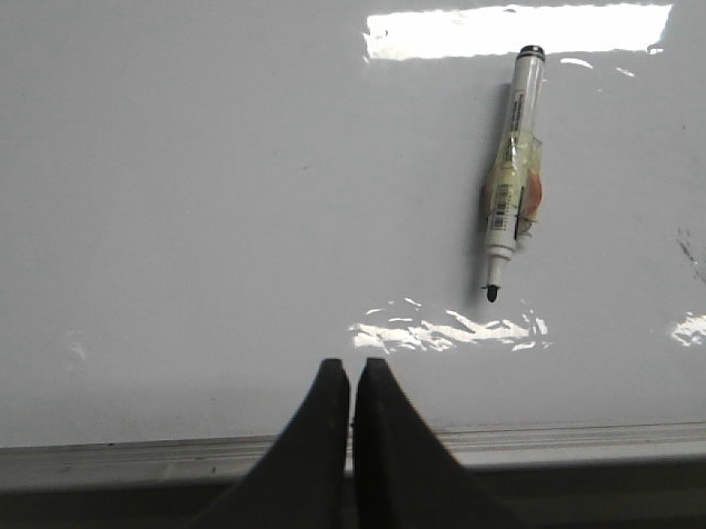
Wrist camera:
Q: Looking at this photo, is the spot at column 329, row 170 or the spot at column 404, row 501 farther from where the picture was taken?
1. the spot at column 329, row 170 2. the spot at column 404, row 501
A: 1.
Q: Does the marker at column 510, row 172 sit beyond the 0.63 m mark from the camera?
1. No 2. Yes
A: 1.
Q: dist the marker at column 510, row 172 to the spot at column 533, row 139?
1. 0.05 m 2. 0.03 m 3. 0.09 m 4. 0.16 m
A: 2.
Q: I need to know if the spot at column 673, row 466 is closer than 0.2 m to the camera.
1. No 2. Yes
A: 1.
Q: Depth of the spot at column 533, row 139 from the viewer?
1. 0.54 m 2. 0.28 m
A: 2.
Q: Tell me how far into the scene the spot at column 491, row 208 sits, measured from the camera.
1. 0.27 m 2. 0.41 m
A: 1.
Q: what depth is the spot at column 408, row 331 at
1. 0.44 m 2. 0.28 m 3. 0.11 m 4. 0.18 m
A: 2.
